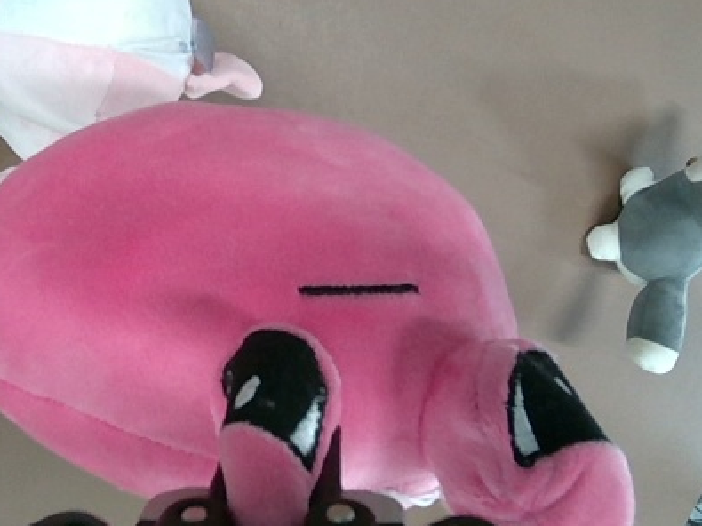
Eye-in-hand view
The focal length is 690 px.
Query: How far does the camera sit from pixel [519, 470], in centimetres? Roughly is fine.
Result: 15 centimetres
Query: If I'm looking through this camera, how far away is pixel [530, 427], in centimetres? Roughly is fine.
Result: 16 centimetres
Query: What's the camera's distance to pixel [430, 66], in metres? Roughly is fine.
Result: 0.57 metres
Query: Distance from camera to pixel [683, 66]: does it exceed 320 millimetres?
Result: yes
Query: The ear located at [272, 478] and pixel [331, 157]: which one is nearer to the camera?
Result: the ear located at [272, 478]
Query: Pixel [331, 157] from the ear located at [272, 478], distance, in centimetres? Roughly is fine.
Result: 10 centimetres
